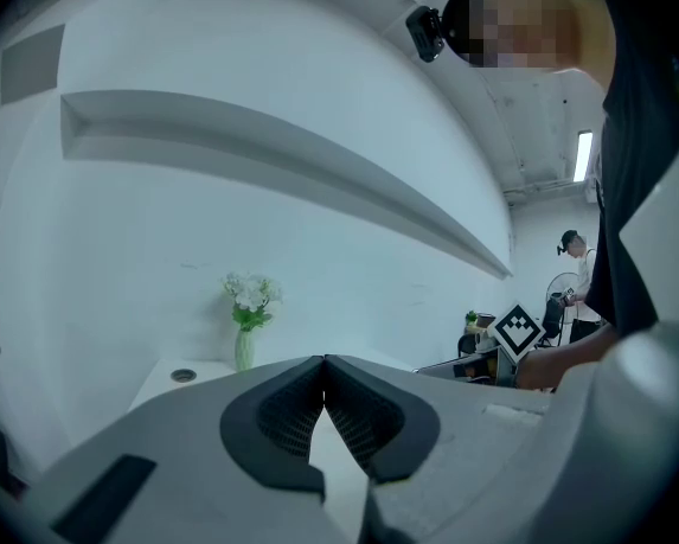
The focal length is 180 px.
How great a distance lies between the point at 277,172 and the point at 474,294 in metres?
2.165

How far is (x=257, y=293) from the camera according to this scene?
38.5 cm

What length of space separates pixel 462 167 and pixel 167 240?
197.6 centimetres

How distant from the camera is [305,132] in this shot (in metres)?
0.464

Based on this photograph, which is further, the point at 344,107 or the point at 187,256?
the point at 344,107

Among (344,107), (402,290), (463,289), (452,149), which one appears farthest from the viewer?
(463,289)

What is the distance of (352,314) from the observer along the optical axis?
29.56 inches

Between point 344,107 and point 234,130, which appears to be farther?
point 344,107

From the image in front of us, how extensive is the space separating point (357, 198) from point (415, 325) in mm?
803

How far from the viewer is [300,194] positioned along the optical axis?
2.006 feet

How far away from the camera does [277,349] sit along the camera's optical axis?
571 mm

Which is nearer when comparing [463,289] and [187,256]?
[187,256]

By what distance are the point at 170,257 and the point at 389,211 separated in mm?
928

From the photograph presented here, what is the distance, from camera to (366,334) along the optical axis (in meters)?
0.801

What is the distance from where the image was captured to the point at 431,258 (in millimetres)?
1131

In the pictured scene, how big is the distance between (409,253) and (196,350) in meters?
1.048

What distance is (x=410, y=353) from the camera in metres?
1.023

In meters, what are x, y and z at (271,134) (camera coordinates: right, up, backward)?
(-0.216, 0.449, -0.468)

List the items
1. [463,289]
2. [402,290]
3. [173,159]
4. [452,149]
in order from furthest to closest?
[463,289] → [452,149] → [402,290] → [173,159]

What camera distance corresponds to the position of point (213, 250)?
1.510 feet

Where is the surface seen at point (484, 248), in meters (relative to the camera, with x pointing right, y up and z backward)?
(1.471, 0.225, -1.553)

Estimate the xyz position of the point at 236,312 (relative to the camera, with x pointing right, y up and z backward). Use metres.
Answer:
(-0.261, -0.105, -0.410)

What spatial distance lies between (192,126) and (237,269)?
51.8 cm
